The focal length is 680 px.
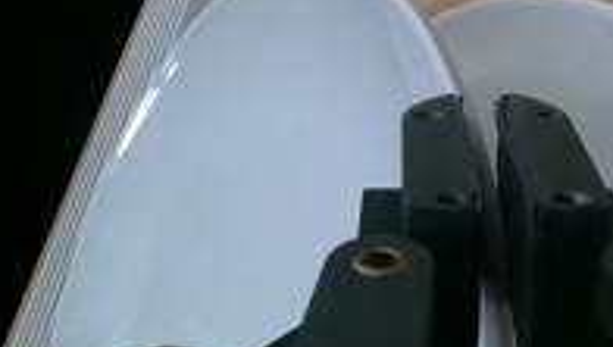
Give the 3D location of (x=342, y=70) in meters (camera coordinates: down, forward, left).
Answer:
(-0.027, 0.177, -0.010)

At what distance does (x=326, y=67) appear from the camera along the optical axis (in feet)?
0.597

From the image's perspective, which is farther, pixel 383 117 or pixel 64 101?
pixel 64 101

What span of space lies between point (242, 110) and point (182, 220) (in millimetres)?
45

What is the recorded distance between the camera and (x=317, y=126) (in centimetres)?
18.9

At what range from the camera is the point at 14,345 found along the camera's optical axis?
0.618m

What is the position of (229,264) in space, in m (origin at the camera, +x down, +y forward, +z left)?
(0.028, 0.220, 0.023)

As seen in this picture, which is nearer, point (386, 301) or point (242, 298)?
point (386, 301)

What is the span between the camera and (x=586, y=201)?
0.234 ft

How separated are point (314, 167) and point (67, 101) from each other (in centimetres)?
126.3

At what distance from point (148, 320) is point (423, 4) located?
0.148 m

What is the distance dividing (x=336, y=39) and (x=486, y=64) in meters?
0.042

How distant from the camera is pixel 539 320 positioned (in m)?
0.075

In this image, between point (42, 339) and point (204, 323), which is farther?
point (42, 339)

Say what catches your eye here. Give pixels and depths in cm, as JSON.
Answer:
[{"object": "raised plate", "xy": [264, 192], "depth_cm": 20.9}]

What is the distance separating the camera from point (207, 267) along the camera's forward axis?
0.227 m

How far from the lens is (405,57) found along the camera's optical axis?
145 mm

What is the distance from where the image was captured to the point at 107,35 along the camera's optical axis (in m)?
1.389
